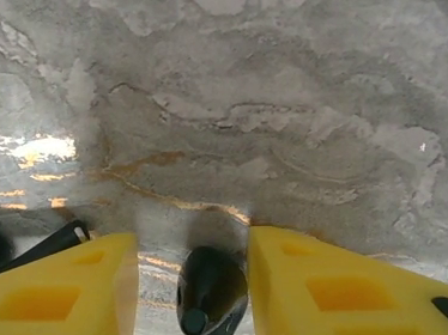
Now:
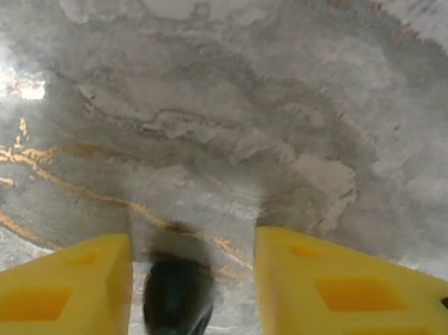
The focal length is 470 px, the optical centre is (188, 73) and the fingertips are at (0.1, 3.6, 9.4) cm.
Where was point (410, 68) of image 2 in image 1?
out of view
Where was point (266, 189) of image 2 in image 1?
[350, 169]
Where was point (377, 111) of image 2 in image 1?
[447, 68]
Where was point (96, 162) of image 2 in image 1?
[180, 168]
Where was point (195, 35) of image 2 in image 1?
[251, 26]
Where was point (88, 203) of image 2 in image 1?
[178, 212]
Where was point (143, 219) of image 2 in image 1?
[234, 220]
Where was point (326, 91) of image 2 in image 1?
[389, 57]
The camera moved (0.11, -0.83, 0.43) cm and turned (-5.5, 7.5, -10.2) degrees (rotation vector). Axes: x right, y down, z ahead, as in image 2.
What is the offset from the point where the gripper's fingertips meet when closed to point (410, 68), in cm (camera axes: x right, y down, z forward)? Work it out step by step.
Match in image 1: out of view, so can't triangulate
Depth by eye ≈ 7.5 cm
Right of the camera = (x - centre x) × depth / focal length = (410 - 188) × 7.5 / 470 = 3.5 cm
Down from the camera = (y - centre y) × depth / focal length = (68 - 73) × 7.5 / 470 = -0.1 cm
Offset = (right, down, depth) - fingertips = (3.5, -0.1, 7.5) - (0.1, 3.6, 9.4) = (3.4, -3.7, -1.9) cm
Would the fingertips close on that exact spot? no
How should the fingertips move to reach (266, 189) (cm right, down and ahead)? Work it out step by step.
Match in image 1: (350, 169)
Lens distortion: small
With the camera's turn undone = (350, 169) rotated by (5.5, -7.5, 10.2) degrees = (268, 141)
Disparity in y = 141 - 189 = -48 px
Pixels from centre = 141 - 73 = 68 px
Depth = (focal length × move down - pixels from centre × move ahead) / disparity = (470 × (-0.83) - 68 × 0.43) / (-48) = (-390.1 - 29.24) / (-48) = -419.34 / (-48) = 8.7 cm
Right of the camera = (x - centre x) × depth / focal length = (266 - 188) × 8.7 / 470 = 1.4 cm
Down from the camera = (y - centre y) × depth / focal length = (189 - 73) × 8.7 / 470 = 2.1 cm
Offset = (right, down, depth) - fingertips = (1.4, 2.1, 8.7) - (0.1, 3.6, 9.4) = (1.3, -1.5, -0.7) cm
Would the fingertips close on that exact spot? maybe
